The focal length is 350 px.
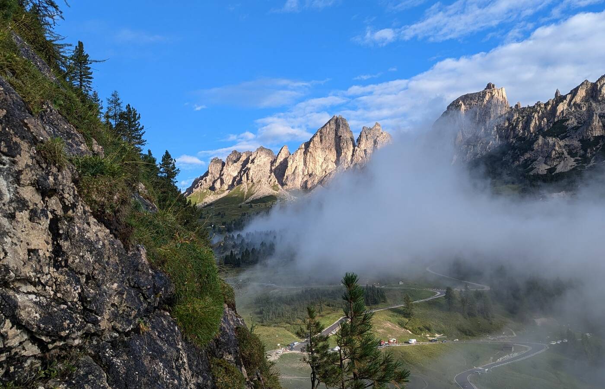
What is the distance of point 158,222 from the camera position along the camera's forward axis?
37.0 ft

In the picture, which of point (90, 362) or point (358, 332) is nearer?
point (90, 362)

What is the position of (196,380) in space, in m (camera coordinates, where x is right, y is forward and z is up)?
(-2.81, 9.36, -4.94)

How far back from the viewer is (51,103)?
33.0 feet

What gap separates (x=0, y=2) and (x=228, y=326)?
12.8m

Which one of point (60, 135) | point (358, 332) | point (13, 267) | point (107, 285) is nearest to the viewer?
point (13, 267)

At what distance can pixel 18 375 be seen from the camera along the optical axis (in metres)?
5.68

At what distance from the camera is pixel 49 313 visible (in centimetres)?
632

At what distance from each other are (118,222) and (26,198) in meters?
2.15

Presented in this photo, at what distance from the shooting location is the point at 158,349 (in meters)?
8.46

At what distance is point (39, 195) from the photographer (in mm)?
6633

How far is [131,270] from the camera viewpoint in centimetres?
832

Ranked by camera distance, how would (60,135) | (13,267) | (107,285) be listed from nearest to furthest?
(13,267)
(107,285)
(60,135)

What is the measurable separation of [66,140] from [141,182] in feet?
22.5

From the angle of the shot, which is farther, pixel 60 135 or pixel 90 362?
pixel 60 135

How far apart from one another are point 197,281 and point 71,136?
5.66 metres

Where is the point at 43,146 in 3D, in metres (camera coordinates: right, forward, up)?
(-5.12, 6.96, 0.95)

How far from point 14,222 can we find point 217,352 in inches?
289

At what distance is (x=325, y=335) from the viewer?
17172 mm

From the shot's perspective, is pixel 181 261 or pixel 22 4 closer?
pixel 181 261

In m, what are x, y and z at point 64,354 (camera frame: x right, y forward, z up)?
(-4.41, 6.52, -2.96)

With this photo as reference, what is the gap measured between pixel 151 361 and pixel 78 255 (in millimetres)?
2980

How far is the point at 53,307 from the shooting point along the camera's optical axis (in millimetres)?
6461
